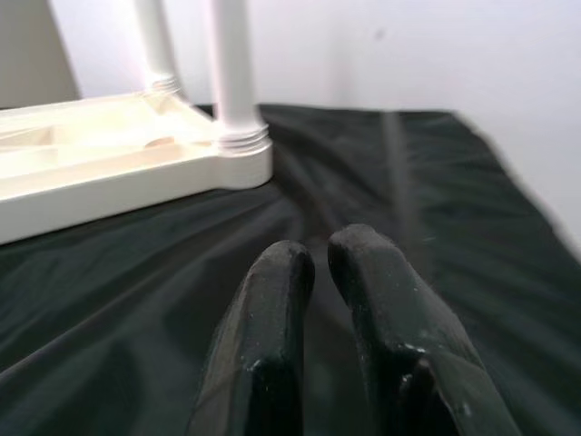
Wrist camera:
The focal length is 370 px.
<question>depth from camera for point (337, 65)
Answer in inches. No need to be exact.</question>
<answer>About 20 inches from the camera.</answer>
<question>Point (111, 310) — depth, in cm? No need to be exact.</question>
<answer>Somewhere near 19 centimeters.</answer>
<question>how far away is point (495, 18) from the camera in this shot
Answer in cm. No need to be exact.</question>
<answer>It's 44 centimeters away.</answer>
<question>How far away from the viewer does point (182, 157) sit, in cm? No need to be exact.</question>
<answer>Estimated at 29 centimeters.</answer>
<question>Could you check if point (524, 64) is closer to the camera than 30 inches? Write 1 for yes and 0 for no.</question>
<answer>1</answer>
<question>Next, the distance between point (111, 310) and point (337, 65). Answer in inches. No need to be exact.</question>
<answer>Best guess: 17 inches.</answer>
